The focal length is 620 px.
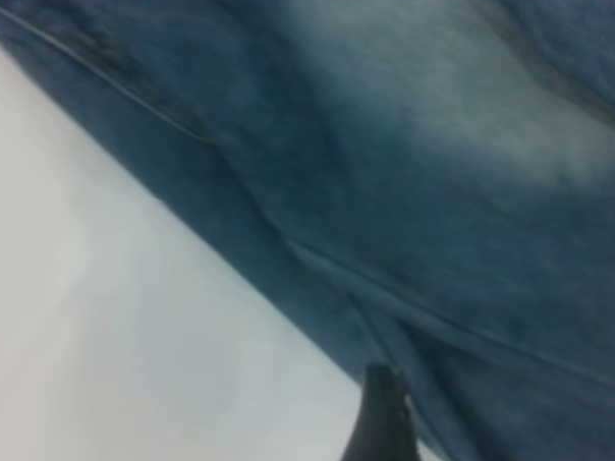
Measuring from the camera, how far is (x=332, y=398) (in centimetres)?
24.5

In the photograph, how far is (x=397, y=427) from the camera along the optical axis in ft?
0.315

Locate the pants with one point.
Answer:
(415, 174)

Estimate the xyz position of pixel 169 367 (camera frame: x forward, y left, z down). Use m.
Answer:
(0.261, 0.058, 0.058)

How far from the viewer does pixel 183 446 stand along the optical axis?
0.839ft

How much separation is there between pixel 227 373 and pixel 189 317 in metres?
0.029

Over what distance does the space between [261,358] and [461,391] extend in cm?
8.0

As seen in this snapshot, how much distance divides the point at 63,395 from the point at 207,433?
0.067 meters

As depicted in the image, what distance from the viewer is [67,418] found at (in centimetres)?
26.7

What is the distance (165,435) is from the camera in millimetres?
258

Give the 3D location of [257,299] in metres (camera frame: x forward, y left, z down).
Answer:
(0.258, 0.021, 0.029)

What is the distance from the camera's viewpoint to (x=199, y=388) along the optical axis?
25.8cm

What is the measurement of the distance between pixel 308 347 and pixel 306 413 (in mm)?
26

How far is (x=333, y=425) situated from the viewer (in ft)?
0.798

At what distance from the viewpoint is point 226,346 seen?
257 mm
